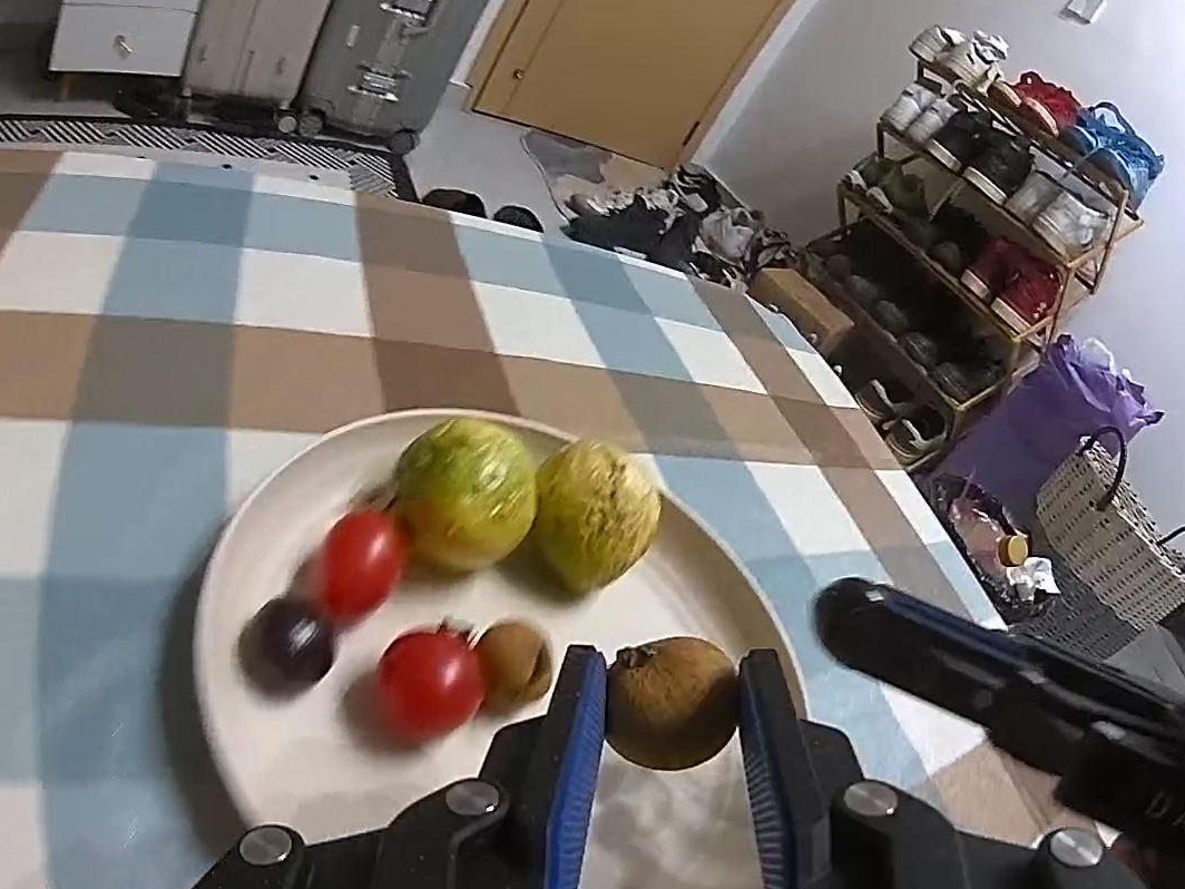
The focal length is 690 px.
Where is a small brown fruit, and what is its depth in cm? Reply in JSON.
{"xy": [671, 701], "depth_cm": 14.5}
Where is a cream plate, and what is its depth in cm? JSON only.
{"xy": [267, 506], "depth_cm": 21.9}
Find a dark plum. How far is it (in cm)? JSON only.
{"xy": [286, 645], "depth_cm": 19.1}
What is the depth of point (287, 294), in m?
0.337
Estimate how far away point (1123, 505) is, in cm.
117.6
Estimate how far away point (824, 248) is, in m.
2.201
